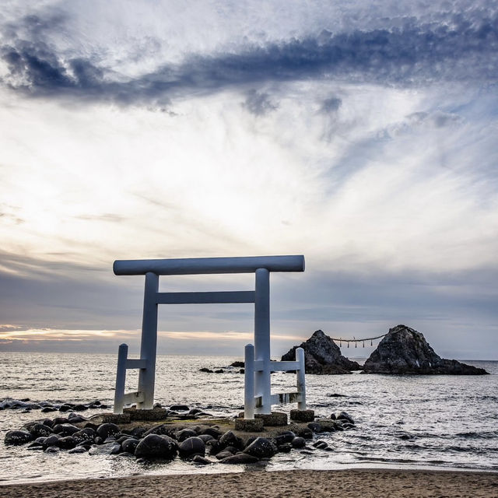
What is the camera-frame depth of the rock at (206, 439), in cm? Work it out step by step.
Edge pixels: (199, 434), (209, 444)
Real span across the view ~ 29.8 cm
Span in the image = sqrt((209 - 199)**2 + (444 - 434)**2) = 14 px
Focal length ~ 460 px
Depth = focal length * real span / span in the image = 460 * 29.8 / 14 = 979.1 cm
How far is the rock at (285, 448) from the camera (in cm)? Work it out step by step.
Edge pixels: (277, 450), (292, 447)
Real span across the view ~ 30.8 cm
Span in the image = sqrt((292 - 277)**2 + (450 - 447)**2) = 15 px
Depth = focal length * real span / span in the image = 460 * 30.8 / 15 = 944.5 cm
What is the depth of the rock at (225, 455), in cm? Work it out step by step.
Edge pixels: (230, 450), (220, 461)
Real span across the view ~ 28.1 cm
Span in the image = sqrt((230 - 220)**2 + (461 - 450)**2) = 15 px
Depth = focal length * real span / span in the image = 460 * 28.1 / 15 = 861.7 cm
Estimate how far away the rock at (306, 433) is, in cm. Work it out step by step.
Edge pixels: (296, 433), (313, 433)
Real span across the view ~ 39.3 cm
Span in the image = 313 - 296 = 17 px
Depth = focal length * real span / span in the image = 460 * 39.3 / 17 = 1063.4 cm
